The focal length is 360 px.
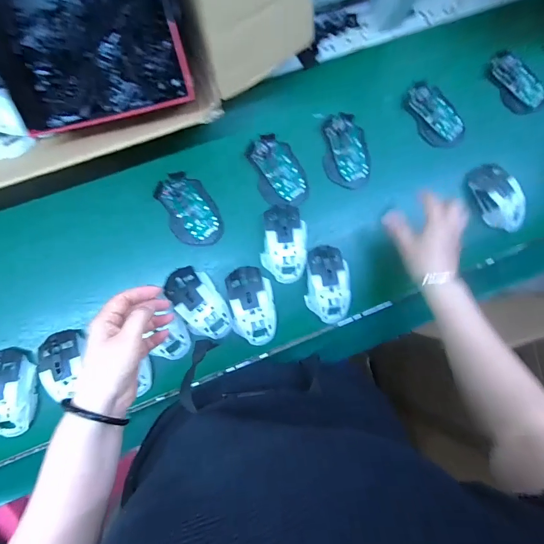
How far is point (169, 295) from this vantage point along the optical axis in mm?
501

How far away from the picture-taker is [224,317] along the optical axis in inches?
20.63

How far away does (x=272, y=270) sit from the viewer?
53.5 centimetres

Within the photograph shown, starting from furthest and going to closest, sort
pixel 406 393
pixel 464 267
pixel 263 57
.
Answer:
pixel 406 393 → pixel 464 267 → pixel 263 57

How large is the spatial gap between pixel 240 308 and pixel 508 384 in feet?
1.099

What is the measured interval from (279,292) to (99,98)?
1.119 feet

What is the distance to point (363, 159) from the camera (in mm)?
565

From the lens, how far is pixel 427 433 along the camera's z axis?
83.6 cm

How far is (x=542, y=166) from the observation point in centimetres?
63.0

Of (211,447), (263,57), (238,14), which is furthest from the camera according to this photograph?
(263,57)

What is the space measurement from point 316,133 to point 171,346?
397 millimetres

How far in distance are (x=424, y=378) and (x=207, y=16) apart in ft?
2.715

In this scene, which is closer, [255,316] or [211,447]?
[211,447]

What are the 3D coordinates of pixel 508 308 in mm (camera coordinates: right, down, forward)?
(578, 90, 868)

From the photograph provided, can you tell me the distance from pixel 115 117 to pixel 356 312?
1.397ft

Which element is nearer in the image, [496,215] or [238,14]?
[238,14]

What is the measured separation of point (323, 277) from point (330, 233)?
0.264ft

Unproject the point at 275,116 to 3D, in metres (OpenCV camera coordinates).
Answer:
(0.006, -0.244, 0.558)

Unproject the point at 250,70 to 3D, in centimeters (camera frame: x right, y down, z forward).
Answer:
(-2.6, -25.1, 44.3)

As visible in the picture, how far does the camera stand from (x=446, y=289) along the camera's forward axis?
17.91 inches

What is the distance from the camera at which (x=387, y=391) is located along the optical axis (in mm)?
896

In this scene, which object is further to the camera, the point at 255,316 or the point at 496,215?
the point at 496,215

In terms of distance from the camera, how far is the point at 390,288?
1.914ft
